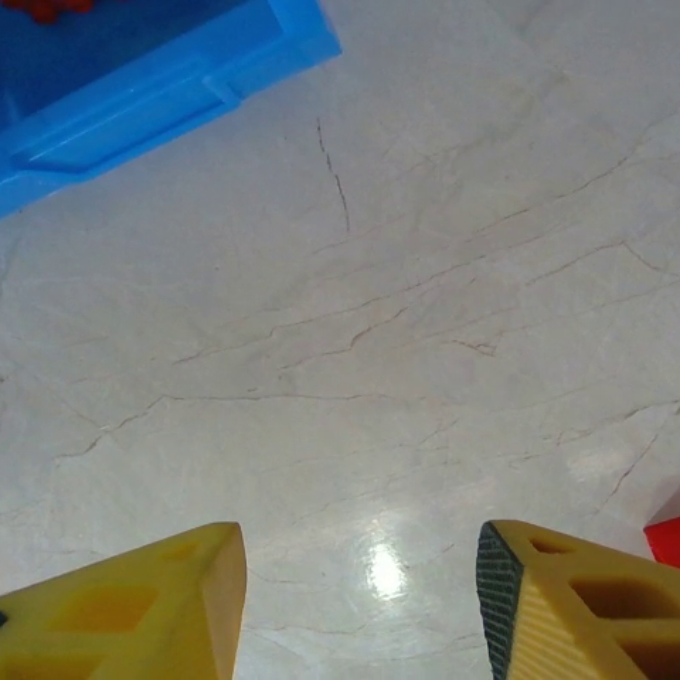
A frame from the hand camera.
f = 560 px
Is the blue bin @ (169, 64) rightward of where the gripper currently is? No
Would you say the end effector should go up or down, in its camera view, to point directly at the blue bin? Go up.
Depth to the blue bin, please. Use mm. About 166 mm from the camera.
